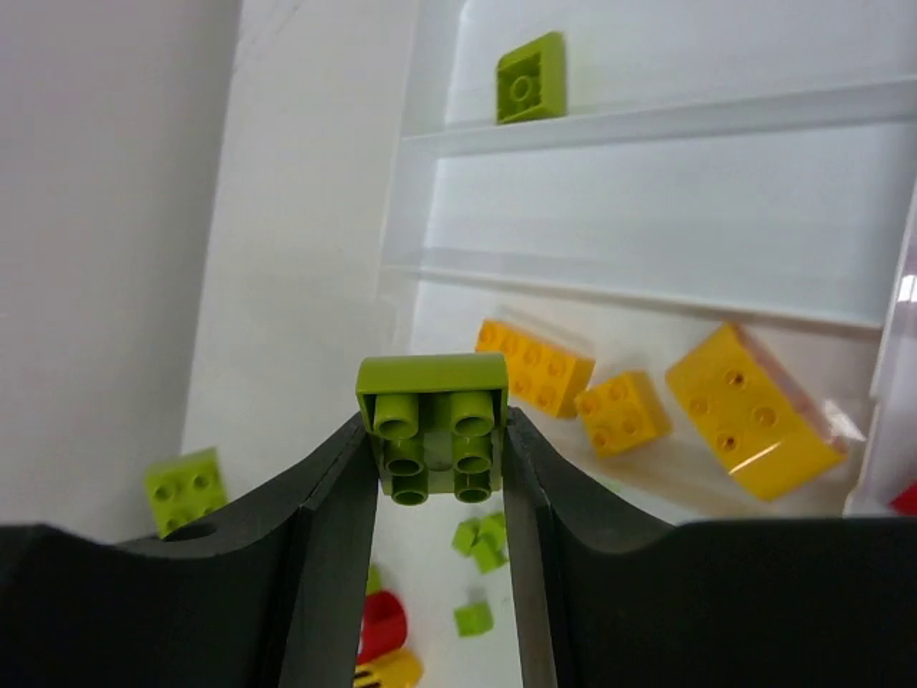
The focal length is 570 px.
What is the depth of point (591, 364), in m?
0.280
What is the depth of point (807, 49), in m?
0.226
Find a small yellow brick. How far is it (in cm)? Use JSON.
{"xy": [622, 412], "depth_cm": 25.2}
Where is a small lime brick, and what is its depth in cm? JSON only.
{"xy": [473, 619], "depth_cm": 32.0}
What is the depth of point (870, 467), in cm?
20.5
